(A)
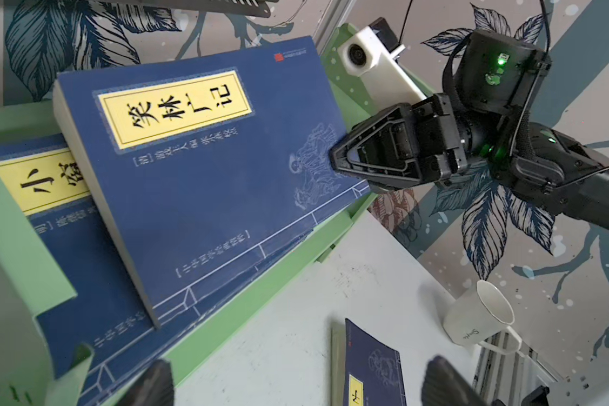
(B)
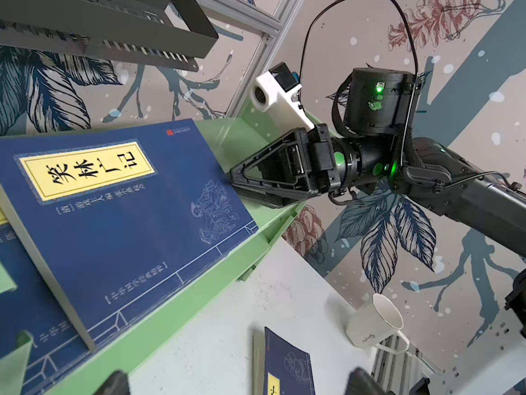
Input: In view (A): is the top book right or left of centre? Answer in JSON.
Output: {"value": "left"}
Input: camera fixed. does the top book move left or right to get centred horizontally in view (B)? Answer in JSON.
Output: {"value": "right"}
